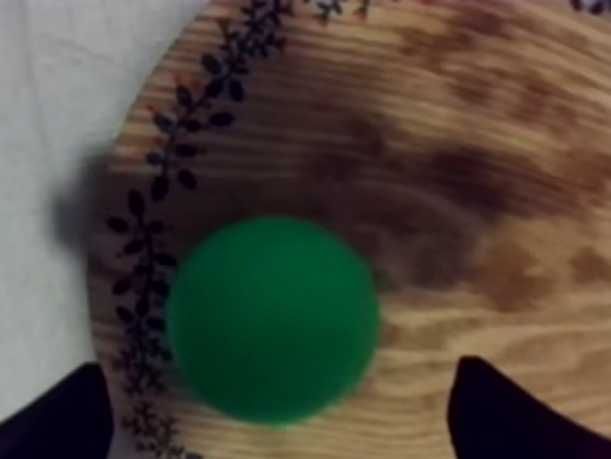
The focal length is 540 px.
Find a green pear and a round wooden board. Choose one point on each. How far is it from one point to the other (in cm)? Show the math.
Green pear: at (271, 320), depth ≈ 14.2 cm
Round wooden board: at (514, 181), depth ≈ 18.6 cm
Difference in the image plane ≈ 9.7 cm
Depth difference = 18.6 - 14.2 = 4.4 cm
Straight-line distance = √(difference in the image plane² + depth difference²) = √(9.7² + 4.4²) = 10.7 cm
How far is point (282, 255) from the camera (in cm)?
14.3
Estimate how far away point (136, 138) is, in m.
0.17
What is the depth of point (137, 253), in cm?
17.7
